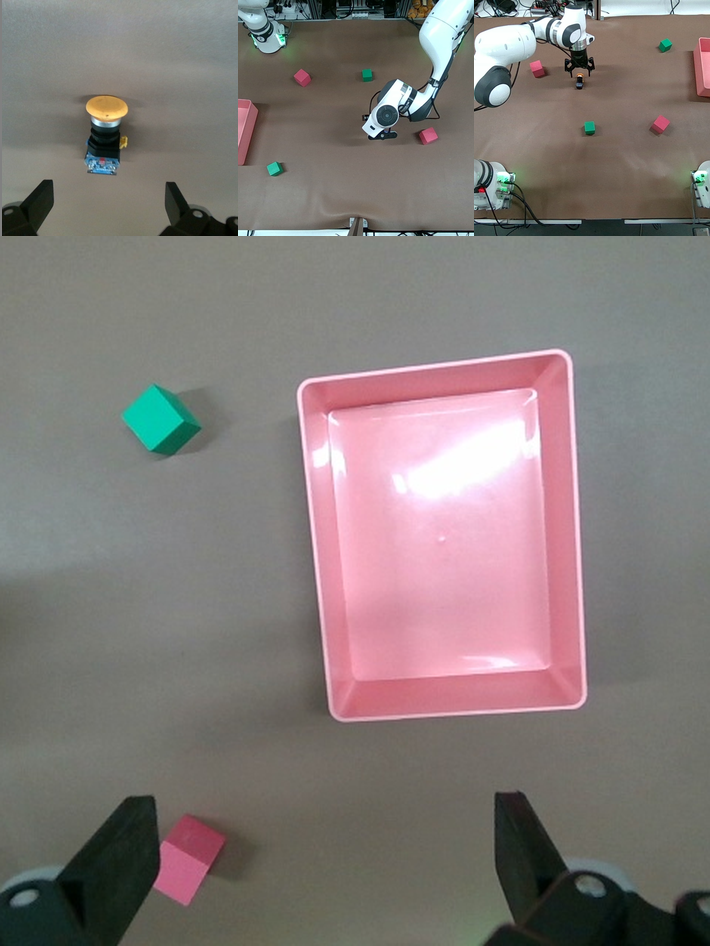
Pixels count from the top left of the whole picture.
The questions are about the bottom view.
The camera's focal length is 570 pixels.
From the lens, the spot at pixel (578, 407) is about 58.1 centimeters away.
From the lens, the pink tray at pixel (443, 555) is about 62.0 centimeters away.
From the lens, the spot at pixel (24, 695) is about 70.4 centimeters away.
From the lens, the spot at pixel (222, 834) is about 70.1 centimeters away.
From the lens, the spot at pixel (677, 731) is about 61.7 centimeters away.
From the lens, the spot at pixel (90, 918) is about 11.4 centimeters away.
